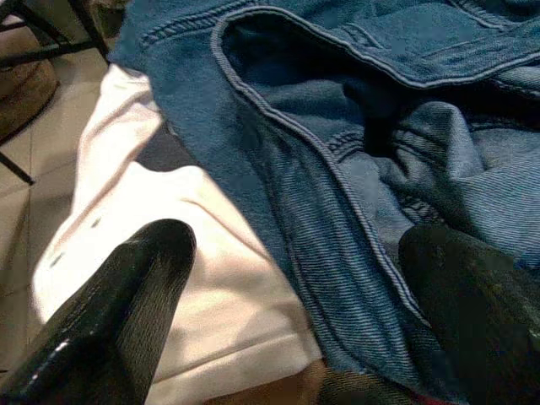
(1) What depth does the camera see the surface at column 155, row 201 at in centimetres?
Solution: 13.7
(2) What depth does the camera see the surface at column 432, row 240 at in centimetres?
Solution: 8.8
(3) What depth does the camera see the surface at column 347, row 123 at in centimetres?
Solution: 15.0
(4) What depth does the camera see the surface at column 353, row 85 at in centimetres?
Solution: 14.3
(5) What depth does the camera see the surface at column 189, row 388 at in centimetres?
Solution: 11.3
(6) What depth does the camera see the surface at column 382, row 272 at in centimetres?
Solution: 9.4
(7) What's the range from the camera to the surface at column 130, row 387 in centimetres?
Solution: 6.6
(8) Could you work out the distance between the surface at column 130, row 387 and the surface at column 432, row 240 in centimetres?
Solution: 7.6
